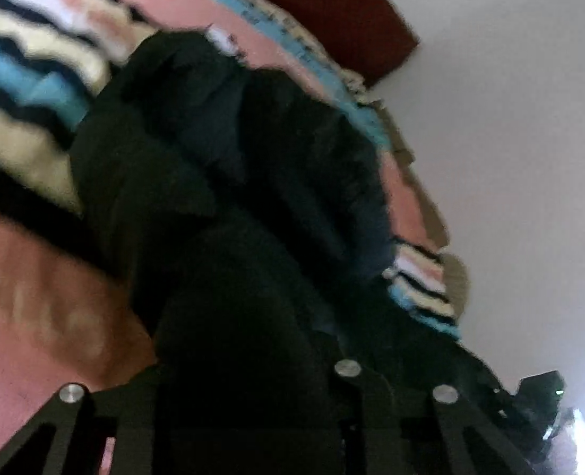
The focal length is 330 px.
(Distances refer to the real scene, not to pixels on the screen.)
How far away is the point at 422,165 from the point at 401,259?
2.356ft

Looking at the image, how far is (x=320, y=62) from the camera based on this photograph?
4.424 feet

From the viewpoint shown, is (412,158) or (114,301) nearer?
(114,301)

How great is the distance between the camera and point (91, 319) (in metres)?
0.169

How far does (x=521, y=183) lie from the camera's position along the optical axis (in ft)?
3.322

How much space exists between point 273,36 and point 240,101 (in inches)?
37.62

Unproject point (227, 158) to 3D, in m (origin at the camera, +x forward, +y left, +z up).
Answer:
(0.294, 0.060, 0.074)

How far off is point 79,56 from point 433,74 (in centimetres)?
180.4

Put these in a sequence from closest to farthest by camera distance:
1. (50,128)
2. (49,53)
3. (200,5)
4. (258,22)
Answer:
1. (50,128)
2. (49,53)
3. (200,5)
4. (258,22)

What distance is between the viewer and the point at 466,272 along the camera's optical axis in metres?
1.071

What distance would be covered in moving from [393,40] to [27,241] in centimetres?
202.4

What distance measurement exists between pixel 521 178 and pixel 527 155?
0.358 ft

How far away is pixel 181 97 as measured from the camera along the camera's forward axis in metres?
0.270

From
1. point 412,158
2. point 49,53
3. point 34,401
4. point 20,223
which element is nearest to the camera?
point 34,401

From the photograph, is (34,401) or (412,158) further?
(412,158)

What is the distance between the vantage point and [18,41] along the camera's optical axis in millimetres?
200

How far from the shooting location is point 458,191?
47.98 inches

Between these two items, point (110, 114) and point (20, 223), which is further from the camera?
point (110, 114)

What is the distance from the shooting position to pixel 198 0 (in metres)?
0.673

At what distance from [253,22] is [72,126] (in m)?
1.011

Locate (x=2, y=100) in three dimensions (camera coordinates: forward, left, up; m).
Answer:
(0.170, 0.236, 0.111)

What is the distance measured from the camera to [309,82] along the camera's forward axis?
107.4 centimetres

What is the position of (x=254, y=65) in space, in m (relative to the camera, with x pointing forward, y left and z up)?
(0.731, 0.087, 0.429)
